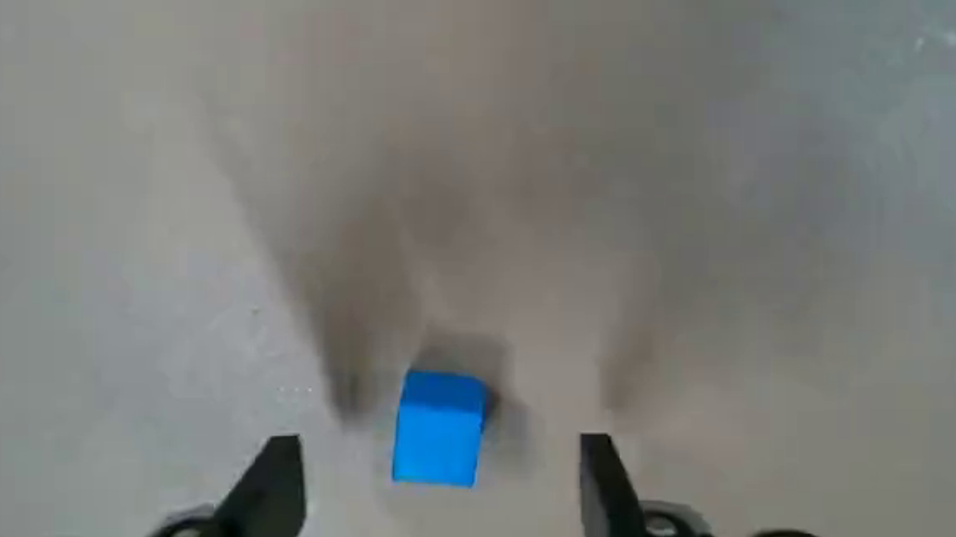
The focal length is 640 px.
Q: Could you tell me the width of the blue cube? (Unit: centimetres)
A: About 2.0 centimeters, judging by the image.
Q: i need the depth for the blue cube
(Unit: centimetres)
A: About 15.3 centimeters.
